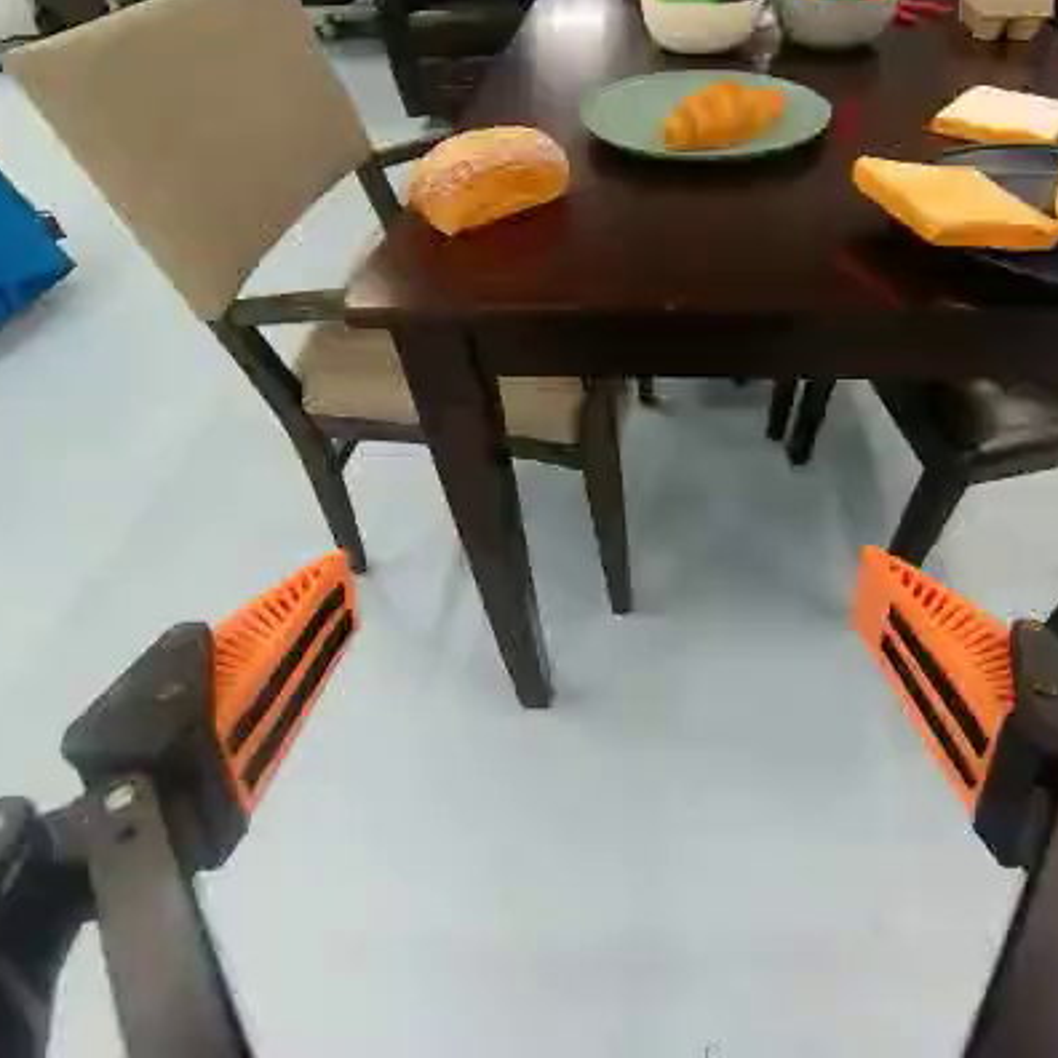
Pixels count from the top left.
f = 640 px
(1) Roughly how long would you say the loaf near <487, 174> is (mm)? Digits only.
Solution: 130
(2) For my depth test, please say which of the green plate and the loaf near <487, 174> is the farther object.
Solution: green plate
